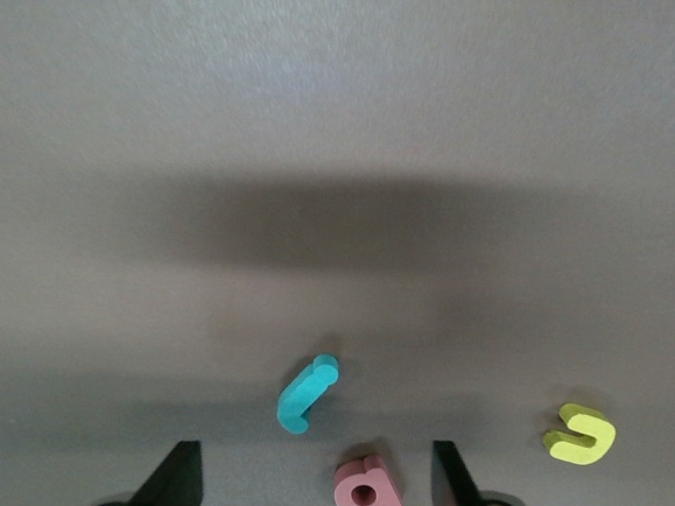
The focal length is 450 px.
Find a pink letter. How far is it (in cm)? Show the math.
Pixel: (366, 492)
Edges: (336, 504), (392, 486)
Apparent size = √((392 − 336)² + (504 − 486)²) = 59 px
Real size ≈ 2.5 cm
Distance = focal length × real size / apparent size = 450 × 2.5 / 59 = 19.1 cm
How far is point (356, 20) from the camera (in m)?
0.131
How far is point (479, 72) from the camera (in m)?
0.138
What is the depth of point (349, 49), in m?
0.134
